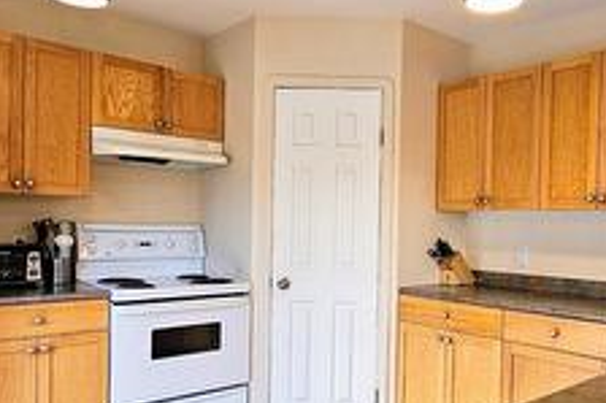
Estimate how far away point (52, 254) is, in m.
2.760
